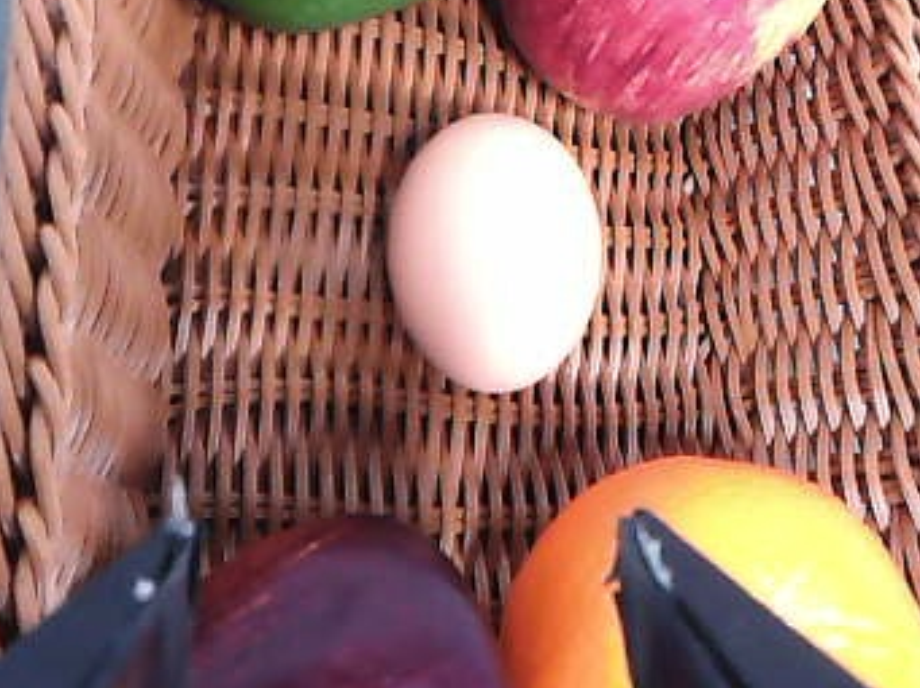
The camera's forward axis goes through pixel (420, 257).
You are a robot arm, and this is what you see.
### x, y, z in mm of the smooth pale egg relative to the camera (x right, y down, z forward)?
(14, -6, 241)

